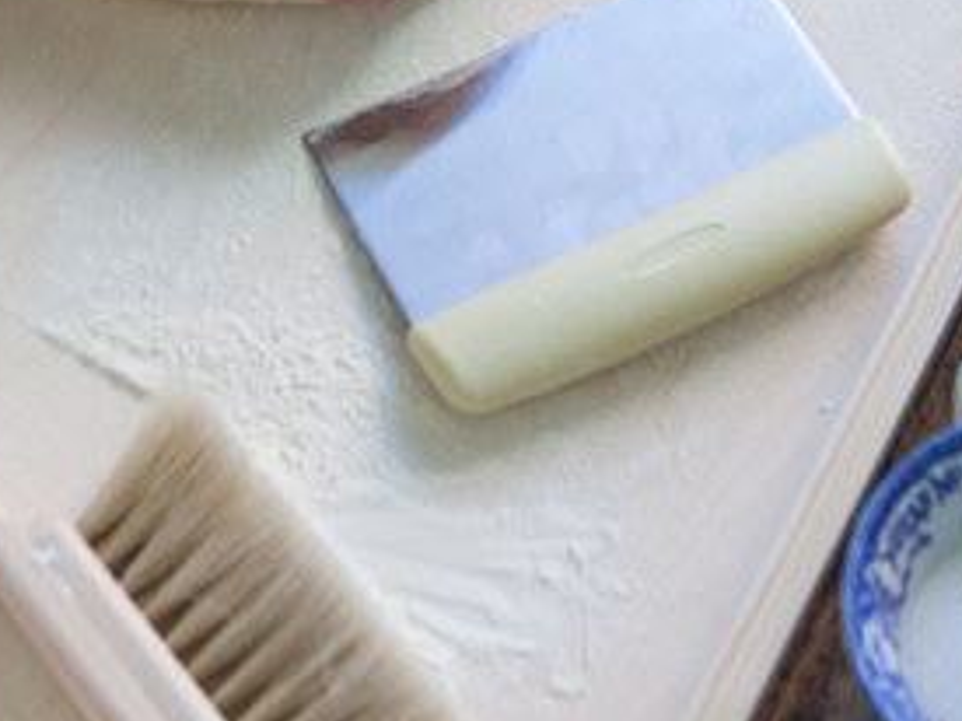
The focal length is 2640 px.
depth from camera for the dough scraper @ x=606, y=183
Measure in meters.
The depth is 0.815 m.

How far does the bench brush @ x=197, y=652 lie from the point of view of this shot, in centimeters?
That's 75.7 cm.

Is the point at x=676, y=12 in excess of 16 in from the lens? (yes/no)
yes

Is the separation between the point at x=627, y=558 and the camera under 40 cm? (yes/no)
no

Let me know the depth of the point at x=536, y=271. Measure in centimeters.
It's 79.6 cm away.

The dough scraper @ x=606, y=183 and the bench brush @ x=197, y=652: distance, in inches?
Around 7.3 in.

